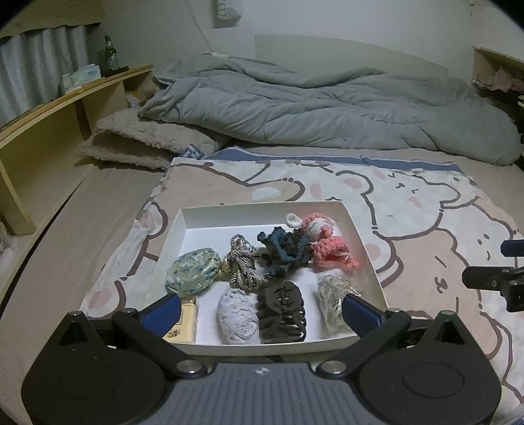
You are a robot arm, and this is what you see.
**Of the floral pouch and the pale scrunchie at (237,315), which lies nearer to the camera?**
The pale scrunchie

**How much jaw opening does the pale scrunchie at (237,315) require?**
Around 4.9 cm

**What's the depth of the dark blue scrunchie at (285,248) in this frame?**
Around 36.2 cm

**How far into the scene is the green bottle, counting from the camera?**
Around 79.5 cm

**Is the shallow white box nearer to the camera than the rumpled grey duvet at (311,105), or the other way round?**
The shallow white box

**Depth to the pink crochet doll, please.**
Around 36.2 cm

